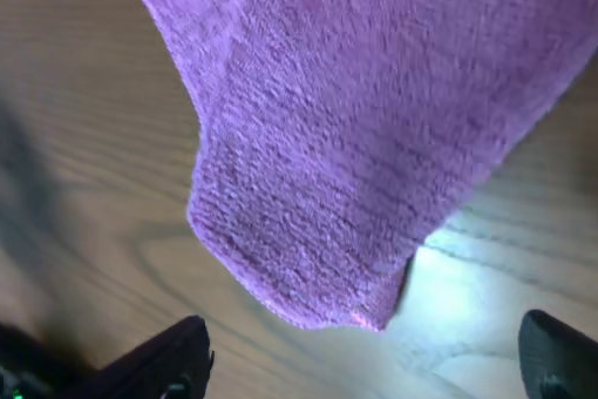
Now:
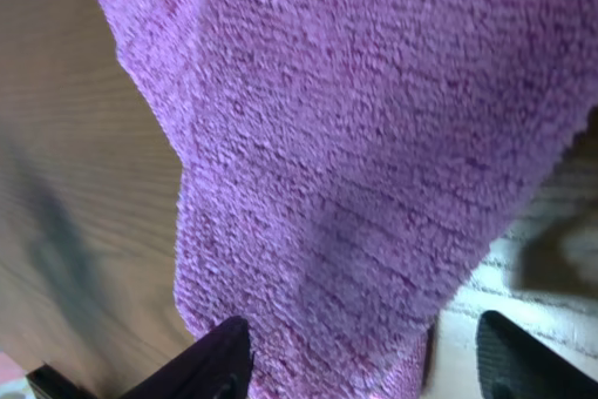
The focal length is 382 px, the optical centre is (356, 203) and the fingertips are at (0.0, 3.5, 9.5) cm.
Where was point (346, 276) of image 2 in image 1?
[358, 204]
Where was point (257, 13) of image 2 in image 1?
out of view
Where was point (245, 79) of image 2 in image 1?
[287, 30]
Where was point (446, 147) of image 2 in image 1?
[453, 109]
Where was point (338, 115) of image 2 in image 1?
[367, 73]
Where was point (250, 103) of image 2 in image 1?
[287, 53]
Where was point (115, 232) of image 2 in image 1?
[92, 164]
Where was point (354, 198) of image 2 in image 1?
[371, 143]
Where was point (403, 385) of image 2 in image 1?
[382, 303]
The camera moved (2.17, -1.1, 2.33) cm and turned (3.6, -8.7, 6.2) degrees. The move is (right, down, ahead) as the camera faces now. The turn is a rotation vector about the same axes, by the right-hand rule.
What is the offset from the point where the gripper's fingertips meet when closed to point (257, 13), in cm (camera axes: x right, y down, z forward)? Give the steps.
In image 1: out of view, so can't triangulate
Depth by eye ≈ 10.7 cm
Right of the camera = (x − centre x) × depth / focal length = (257 − 356) × 10.7 / 382 = -2.8 cm
Down from the camera = (y − centre y) × depth / focal length = (13 − 203) × 10.7 / 382 = -5.3 cm
Offset = (right, down, depth) − fingertips = (-2.8, -5.3, 10.7) − (0.0, 3.5, 9.5) = (-2.8, -8.8, 1.2) cm
If I closed now, would that point be between the fingertips? no
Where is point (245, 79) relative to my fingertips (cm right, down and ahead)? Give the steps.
In image 1: (287, 30)
Lens distortion: small
Without the rotation = (287, 30) rotated by (-3.6, 8.7, -6.2) degrees = (330, 66)
Disparity in x = 330 − 245 = 85 px
Pixels from centre = 330 − 356 = -26 px
Depth = (focal length × move right − pixels from centre × move ahead) / disparity = (382 × 2.17 − (-26) × 2.33) / 85 = (828.94 − (-60.58)) / 85 = 889.52 / 85 = 10.5 cm
Right of the camera = (x − centre x) × depth / focal length = (245 − 356) × 10.5 / 382 = -3.1 cm
Down from the camera = (y − centre y) × depth / focal length = (79 − 203) × 10.5 / 382 = -3.4 cm
Offset = (right, down, depth) − fingertips = (-3.1, -3.4, 10.5) − (0.0, 3.5, 9.5) = (-3.1, -6.9, 1.0) cm
If I closed now, would that point be between the fingertips? no
